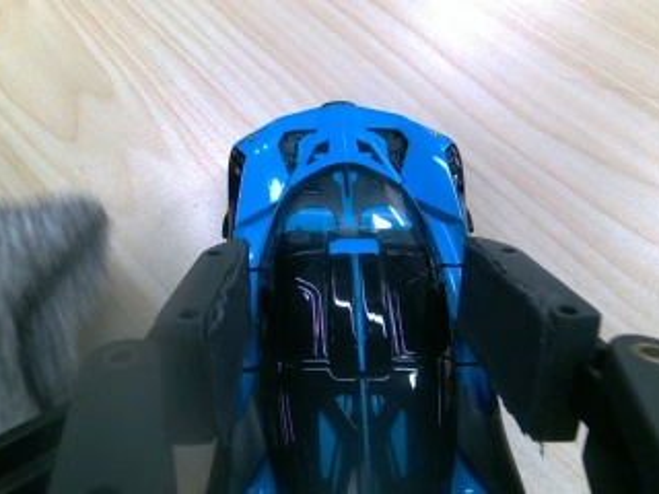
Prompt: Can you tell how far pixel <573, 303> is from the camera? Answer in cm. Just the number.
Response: 6.9

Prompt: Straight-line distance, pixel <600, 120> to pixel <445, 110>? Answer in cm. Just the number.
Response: 5.6

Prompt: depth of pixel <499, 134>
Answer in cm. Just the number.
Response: 16.2

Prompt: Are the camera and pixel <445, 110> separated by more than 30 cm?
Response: No

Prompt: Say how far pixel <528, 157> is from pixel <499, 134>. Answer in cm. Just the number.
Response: 1.3

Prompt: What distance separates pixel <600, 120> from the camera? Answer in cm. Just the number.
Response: 16.6

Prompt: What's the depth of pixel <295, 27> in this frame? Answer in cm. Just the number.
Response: 18.7

